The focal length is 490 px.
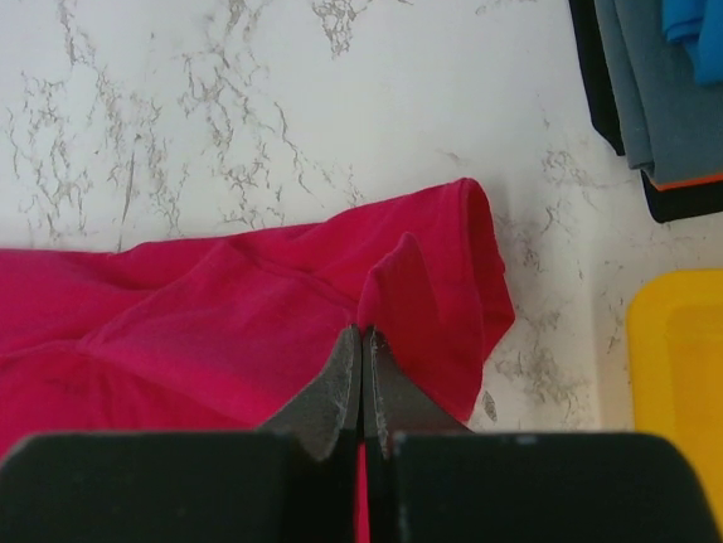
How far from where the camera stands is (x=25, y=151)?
38.2 cm

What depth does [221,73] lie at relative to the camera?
334mm

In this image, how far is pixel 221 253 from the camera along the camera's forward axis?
272 mm

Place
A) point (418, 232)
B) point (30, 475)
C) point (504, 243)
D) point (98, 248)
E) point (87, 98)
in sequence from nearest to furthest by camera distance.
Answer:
point (30, 475)
point (418, 232)
point (504, 243)
point (98, 248)
point (87, 98)

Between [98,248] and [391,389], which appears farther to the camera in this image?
[98,248]

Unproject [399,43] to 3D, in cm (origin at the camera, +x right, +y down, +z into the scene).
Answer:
(2.3, -13.6, 29.3)

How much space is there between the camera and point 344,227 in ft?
0.834

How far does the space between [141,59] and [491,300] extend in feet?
1.020

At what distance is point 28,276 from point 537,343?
1.004ft

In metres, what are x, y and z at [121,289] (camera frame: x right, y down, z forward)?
(-0.142, 0.010, 0.291)

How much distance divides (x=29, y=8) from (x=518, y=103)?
423mm

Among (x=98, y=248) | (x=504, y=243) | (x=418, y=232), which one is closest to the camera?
(x=418, y=232)

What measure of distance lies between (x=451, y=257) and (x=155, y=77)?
10.71 inches

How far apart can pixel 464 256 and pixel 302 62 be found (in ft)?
0.605

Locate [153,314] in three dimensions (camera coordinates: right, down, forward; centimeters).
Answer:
(-11.4, 2.3, 27.1)

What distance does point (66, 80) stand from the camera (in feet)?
1.265

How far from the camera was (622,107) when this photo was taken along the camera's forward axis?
0.677 feet

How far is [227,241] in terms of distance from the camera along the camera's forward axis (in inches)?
10.95

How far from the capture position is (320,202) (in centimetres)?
28.6

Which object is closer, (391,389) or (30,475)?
(30,475)

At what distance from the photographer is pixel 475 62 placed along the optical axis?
0.898 feet

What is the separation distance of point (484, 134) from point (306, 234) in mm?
109

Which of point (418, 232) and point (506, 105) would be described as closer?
point (418, 232)
